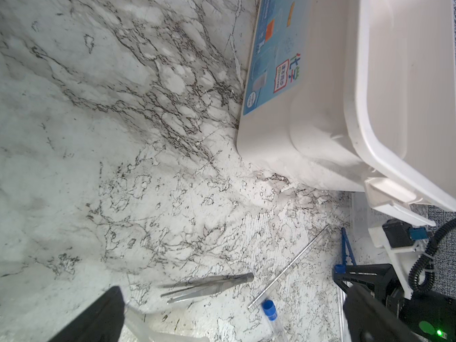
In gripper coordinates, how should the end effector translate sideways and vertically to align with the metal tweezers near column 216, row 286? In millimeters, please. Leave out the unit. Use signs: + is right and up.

[-18, -142]

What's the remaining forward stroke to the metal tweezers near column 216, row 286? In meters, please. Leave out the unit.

0.117

